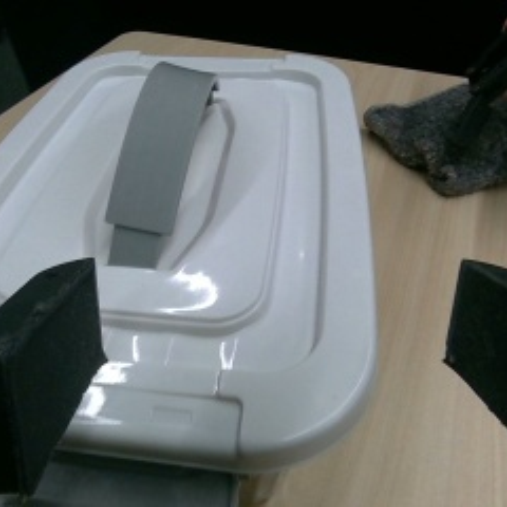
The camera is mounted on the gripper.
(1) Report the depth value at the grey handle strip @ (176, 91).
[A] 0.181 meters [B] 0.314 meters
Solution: [A]
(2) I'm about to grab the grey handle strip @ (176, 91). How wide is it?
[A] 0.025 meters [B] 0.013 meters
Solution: [A]
